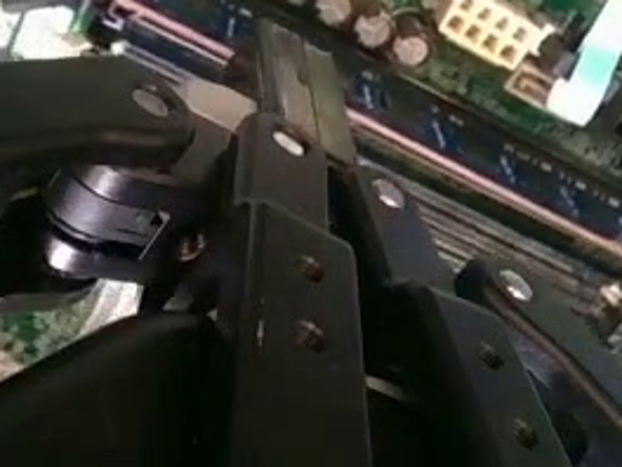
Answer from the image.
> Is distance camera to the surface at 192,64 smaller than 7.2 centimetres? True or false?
false
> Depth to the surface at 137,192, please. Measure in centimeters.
10.6 centimetres
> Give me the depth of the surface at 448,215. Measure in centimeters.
20.8 centimetres
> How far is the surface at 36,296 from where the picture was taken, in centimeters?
10.5 centimetres
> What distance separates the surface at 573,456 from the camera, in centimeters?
10.6 centimetres
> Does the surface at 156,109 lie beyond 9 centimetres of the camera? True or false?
true
